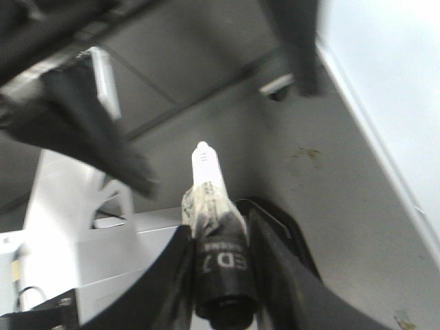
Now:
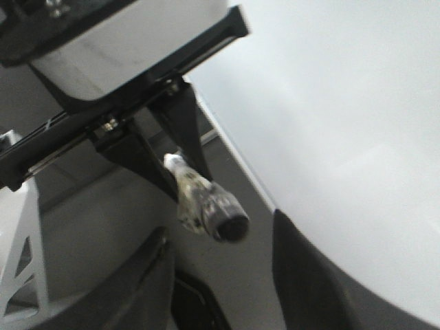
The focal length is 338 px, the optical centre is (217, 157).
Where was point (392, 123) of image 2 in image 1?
out of view
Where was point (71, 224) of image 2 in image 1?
[170, 143]
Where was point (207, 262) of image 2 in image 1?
[298, 199]
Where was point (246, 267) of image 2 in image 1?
[340, 210]
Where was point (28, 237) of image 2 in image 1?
hidden
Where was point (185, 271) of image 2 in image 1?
[273, 203]
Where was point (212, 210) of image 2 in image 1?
moved
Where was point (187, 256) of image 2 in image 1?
[277, 188]
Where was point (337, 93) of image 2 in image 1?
out of view
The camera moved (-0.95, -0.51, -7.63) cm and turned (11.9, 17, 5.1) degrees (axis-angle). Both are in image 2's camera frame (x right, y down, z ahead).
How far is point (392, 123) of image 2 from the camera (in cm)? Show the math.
In image 1: out of view, so can't triangulate
Depth by eye: about 29.2 cm
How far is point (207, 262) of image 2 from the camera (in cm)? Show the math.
In image 1: (298, 199)
Lens distortion: small
Without the rotation = (298, 199) rotated by (-11.9, -17, -5.1) degrees = (204, 268)
Shift in y = 268 - 262 = 6 px, too small to triangulate
Depth by eye: about 114.8 cm
